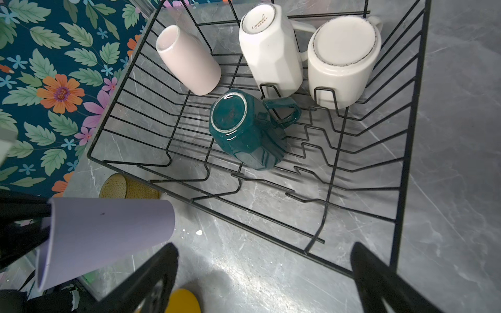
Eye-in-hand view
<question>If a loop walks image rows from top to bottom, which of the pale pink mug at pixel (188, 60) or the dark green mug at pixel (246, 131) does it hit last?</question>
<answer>The dark green mug</answer>
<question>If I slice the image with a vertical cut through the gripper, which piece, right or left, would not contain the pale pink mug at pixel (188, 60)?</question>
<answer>Right</answer>
